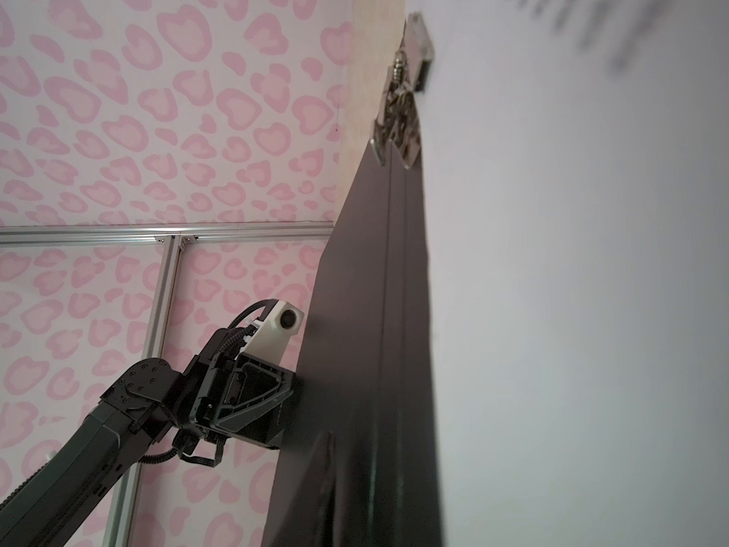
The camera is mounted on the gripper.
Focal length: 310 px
The surface at (153, 347) or the surface at (102, 480): which one is farther away from the camera?
1) the surface at (102, 480) 2) the surface at (153, 347)
2

Camera distance of the surface at (372, 458)?
1) 101 mm 2) 213 mm
1

How far into the scene is the surface at (281, 79), counting from the camera?
1) 944 mm 2) 512 mm 3) 1741 mm
2

What is the depth value of the surface at (279, 268)?
1) 755 mm 2) 1598 mm
1

I need to know: is the surface at (313, 240) nearer the camera than the surface at (79, 70) is?
1) Yes 2) No
2

What's the as-the-crow-flies distance from the surface at (279, 268) to the surface at (79, 70)?
1) 243 mm 2) 476 mm
2

distance the surface at (102, 480) and the surface at (313, 240)
1) 601 mm 2) 1231 mm 3) 294 mm
1

